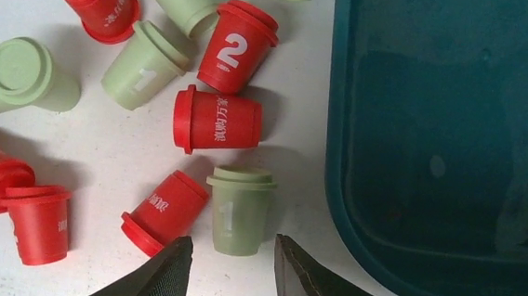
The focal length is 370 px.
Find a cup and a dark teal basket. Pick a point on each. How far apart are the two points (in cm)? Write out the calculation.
Cup: at (208, 122), depth ≈ 18.2 cm
Dark teal basket: at (428, 161), depth ≈ 19.2 cm
Difference in the image plane ≈ 11.7 cm
Depth difference = 19.2 - 18.2 = 1.0 cm
Distance = √(difference in the image plane² + depth difference²) = √(11.7² + 1.0²) = 11.7 cm
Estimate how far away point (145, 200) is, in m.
0.191
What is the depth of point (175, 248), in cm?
12.9
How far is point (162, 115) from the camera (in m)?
0.217
